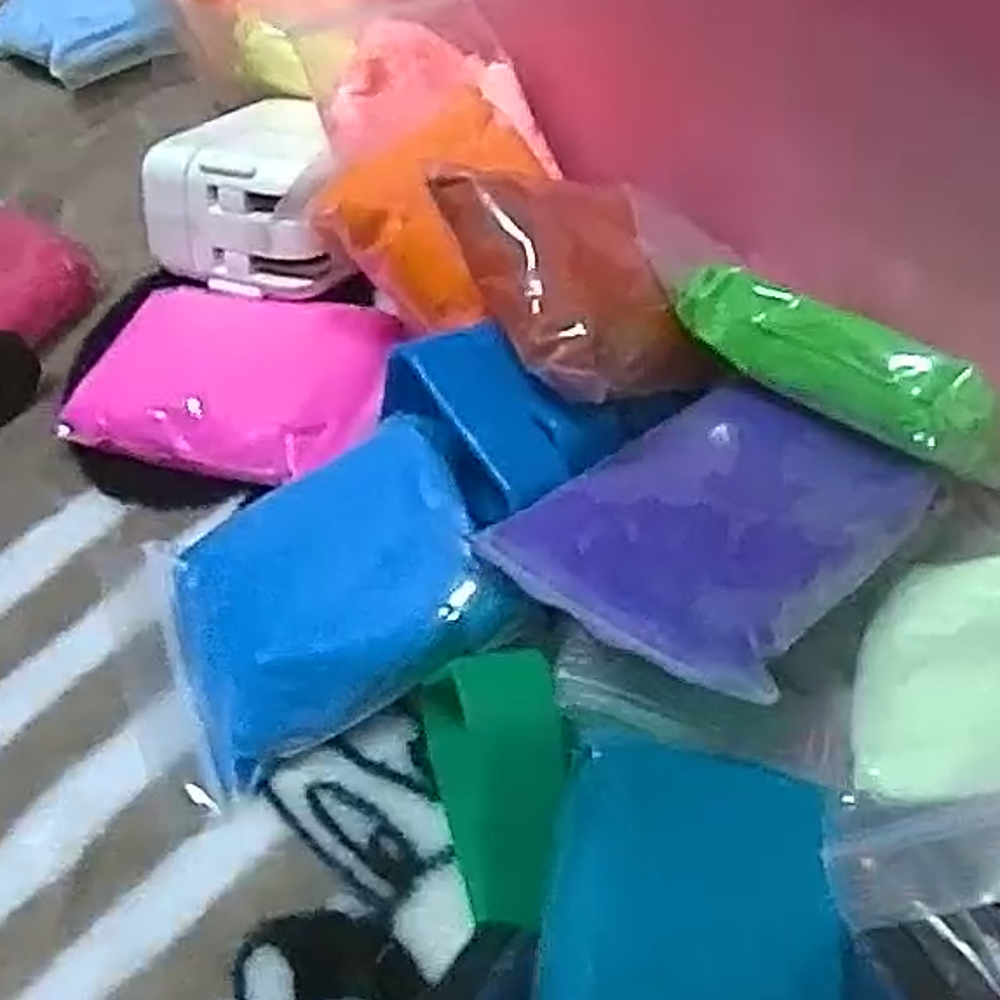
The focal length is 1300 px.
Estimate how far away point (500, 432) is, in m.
0.179
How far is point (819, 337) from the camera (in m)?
0.179
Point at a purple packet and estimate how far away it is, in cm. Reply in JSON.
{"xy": [750, 513], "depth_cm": 17.7}
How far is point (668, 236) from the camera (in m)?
0.194
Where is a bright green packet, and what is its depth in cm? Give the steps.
Position in the image: (837, 364)
Opposite edges: (833, 420), (875, 322)
Apparent size = sqrt((875 - 833)^2 + (420 - 322)^2) = 107 px
Actual size ≈ 1.5 cm
Depth = focal length * actual size / apparent size = 1300 * 1.5 / 107 = 18.2 cm
